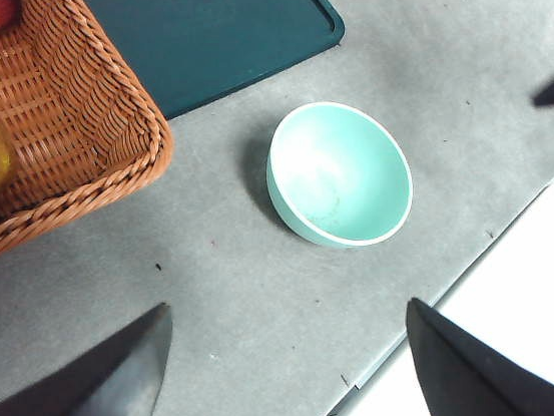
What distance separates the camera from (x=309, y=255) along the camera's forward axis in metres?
0.369

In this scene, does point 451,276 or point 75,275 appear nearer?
point 75,275

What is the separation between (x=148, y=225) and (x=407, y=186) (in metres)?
0.201

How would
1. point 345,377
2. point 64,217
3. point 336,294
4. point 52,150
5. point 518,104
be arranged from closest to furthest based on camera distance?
point 64,217 < point 52,150 < point 345,377 < point 336,294 < point 518,104

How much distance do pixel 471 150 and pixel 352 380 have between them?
0.285 metres

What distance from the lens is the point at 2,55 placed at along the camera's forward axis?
1.079 ft

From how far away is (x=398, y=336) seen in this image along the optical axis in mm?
368

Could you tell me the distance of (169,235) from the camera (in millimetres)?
333

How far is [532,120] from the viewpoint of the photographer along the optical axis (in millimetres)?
547

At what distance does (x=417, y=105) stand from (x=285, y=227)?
221 millimetres

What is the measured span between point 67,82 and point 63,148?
46 millimetres

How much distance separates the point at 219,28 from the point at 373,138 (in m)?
0.176

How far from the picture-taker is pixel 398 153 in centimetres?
37.1

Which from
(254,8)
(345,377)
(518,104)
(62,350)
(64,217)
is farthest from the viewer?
(518,104)

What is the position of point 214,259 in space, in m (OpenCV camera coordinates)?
(-0.046, 0.038, 0.338)

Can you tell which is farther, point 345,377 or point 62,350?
point 345,377

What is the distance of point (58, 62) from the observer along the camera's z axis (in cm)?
32.2

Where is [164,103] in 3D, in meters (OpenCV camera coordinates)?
(-0.090, -0.084, 0.367)

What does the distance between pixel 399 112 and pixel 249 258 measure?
0.235m

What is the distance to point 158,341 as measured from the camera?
111mm

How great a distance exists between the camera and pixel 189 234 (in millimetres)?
339

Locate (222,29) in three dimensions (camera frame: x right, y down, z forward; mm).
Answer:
(-50, -164, 420)
